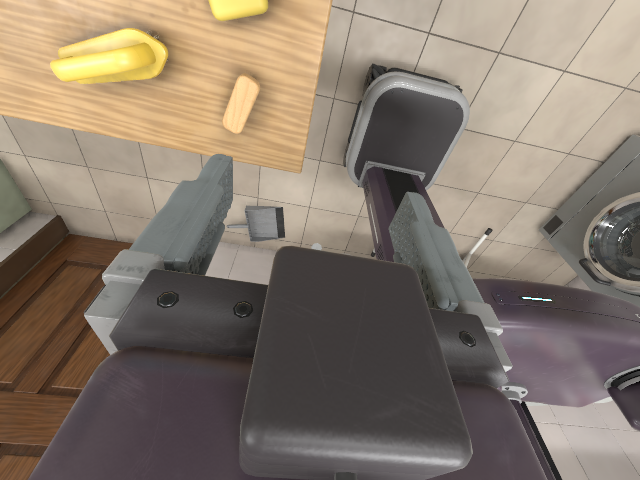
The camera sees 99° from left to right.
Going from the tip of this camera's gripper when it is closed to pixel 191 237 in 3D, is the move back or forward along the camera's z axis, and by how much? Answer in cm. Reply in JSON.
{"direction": "back", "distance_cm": 6.1}

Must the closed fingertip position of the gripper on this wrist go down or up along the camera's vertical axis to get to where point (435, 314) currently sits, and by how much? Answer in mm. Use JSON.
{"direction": "down", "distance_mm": 47}

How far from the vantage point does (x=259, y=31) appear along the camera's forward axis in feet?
1.341

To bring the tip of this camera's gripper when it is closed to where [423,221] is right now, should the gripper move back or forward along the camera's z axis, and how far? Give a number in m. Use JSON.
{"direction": "back", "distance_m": 0.023}

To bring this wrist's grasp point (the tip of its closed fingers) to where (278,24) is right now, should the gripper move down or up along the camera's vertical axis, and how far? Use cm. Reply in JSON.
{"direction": "up", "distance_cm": 29.2}

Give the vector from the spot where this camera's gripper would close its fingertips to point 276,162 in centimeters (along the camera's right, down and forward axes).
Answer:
(-8.7, -13.1, 39.5)

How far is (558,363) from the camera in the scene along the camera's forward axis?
402 millimetres

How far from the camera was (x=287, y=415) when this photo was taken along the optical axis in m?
0.034

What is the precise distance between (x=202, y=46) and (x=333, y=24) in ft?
2.724

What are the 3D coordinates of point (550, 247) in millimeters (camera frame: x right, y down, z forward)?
(1508, 49, 1787)

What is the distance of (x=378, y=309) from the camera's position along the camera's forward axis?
49 mm

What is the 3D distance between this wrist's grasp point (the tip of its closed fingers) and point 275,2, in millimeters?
391

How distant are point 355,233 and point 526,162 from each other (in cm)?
96.2

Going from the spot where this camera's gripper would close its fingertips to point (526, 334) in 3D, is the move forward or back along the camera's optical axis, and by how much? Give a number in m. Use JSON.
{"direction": "forward", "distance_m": 0.192}

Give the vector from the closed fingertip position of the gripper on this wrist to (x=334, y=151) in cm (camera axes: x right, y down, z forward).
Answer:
(7.4, -41.8, 121.3)

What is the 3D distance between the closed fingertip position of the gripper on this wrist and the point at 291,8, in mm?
387

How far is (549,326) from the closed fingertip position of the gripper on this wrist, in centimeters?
36.5

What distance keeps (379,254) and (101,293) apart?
789mm

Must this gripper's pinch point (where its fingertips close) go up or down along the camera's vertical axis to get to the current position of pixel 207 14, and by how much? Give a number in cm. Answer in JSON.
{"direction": "up", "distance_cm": 30.2}

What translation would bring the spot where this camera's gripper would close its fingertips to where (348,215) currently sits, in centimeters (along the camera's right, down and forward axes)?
(17.2, -12.2, 148.2)
